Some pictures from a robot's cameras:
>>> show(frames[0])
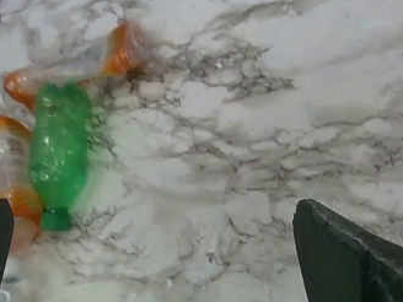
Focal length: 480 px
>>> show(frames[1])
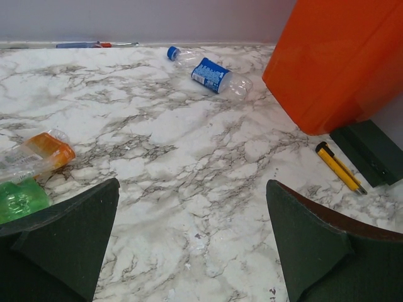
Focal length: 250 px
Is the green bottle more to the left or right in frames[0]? Left
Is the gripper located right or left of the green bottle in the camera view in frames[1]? Right
